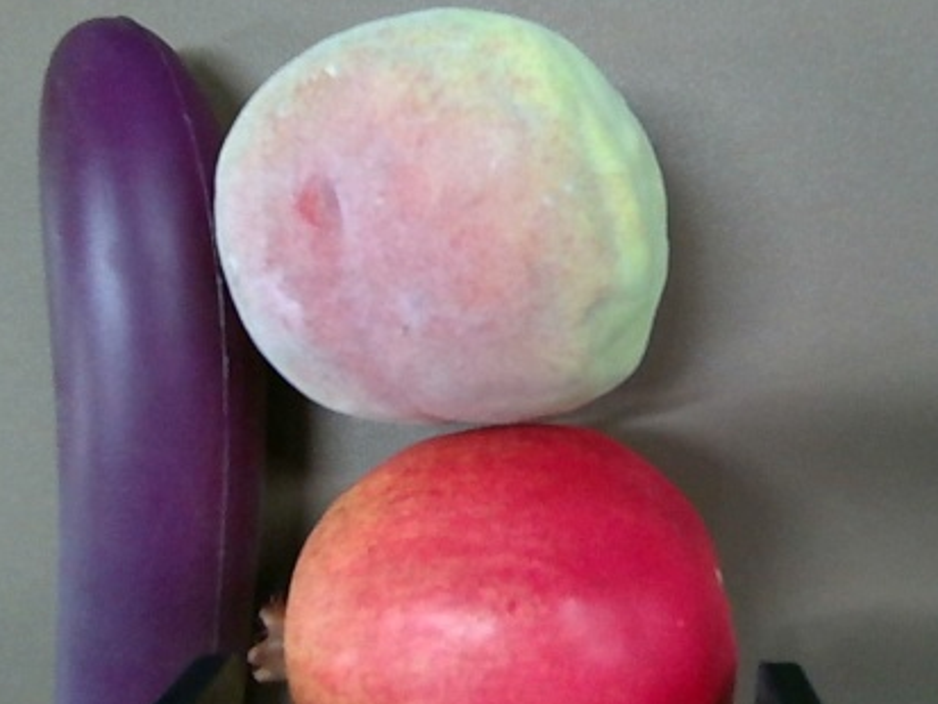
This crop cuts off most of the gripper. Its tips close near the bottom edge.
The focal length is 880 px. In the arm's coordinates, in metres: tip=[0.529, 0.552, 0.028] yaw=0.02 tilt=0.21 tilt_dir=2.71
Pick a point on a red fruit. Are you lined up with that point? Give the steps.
Red fruit: at (503, 641)
Going straight down, the gripper lands at: (506, 679)
Offset right in the image ≈ 0.008 m
Offset up in the image ≈ 0.021 m
Image right, in the arm's axes = (cos(yaw), sin(yaw)) = (cos(0.02), sin(0.02)) = (1.000, 0.020)
Image up, in the arm's axes = (-sin(yaw), cos(yaw)) = (-0.020, 1.000)
Move = offset right * image right + offset up * image up = 0.008 * (1.000, 0.020) + 0.021 * (-0.020, 1.000) = (0.008, 0.021) m
New position = tip + move = (0.529, 0.552) + (0.008, 0.021) = (0.537, 0.573) m
Distance to move = sqrt(0.008^2 + 0.021^2) = 0.022 m
Lined up (within 0.02 m)? 0.022 >= 0.02, so no
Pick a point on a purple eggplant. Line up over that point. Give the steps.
Purple eggplant: at (139, 450)
Going straight down, the gripper lands at: (506, 679)
Offset right in the image ≈ -0.073 m
Offset up in the image ≈ 0.042 m
Image right, in the arm's axes = (cos(yaw), sin(yaw)) = (cos(0.02), sin(0.02)) = (1.000, 0.020)
Image up, in the arm's axes = (-sin(yaw), cos(yaw)) = (-0.020, 1.000)
Move = offset right * image right + offset up * image up = -0.073 * (1.000, 0.020) + 0.042 * (-0.020, 1.000) = (-0.074, 0.041) m
New position = tip + move = (0.529, 0.552) + (-0.074, 0.041) = (0.455, 0.593) m
Distance to move = sqrt((-0.074)^2 + 0.041^2) = 0.085 m
Lined up before the move (within 0.02 m)? 0.085 >= 0.02, so no
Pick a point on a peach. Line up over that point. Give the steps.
Peach: at (434, 221)
Going straight down, the gripper lands at: (506, 679)
Offset right in the image ≈ -0.001 m
Offset up in the image ≈ 0.081 m
Image right, in the arm's axes = (cos(yaw), sin(yaw)) = (cos(0.02), sin(0.02)) = (1.000, 0.020)
Image up, in the arm's axes = (-sin(yaw), cos(yaw)) = (-0.020, 1.000)
Move = offset right * image right + offset up * image up = -0.001 * (1.000, 0.020) + 0.081 * (-0.020, 1.000) = (-0.003, 0.081) m
New position = tip + move = (0.529, 0.552) + (-0.003, 0.081) = (0.526, 0.633) m
Distance to move = sqrt((-0.003)^2 + 0.081^2) = 0.081 m
Lined up before the move (within 0.02 m)? 0.081 >= 0.02, so no
